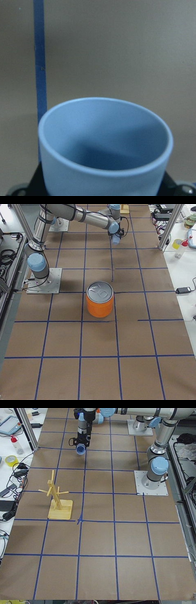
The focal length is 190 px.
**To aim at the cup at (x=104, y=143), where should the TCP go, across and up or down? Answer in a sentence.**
Adjust 0.005 meters right and 0.024 meters up.

